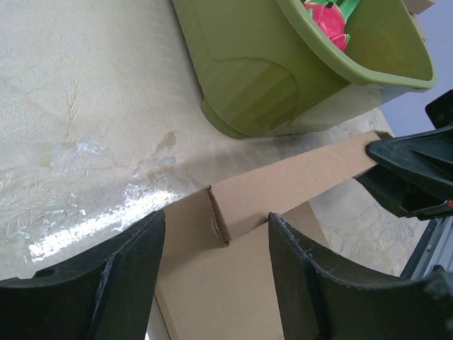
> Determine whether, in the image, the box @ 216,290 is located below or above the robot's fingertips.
In the image, the box @ 216,290 is below the robot's fingertips.
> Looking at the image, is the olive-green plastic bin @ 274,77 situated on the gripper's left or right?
The answer is right.
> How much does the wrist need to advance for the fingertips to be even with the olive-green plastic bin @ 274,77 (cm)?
Something like 14 cm.
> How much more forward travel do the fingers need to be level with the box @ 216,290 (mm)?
About 11 mm along the axis.
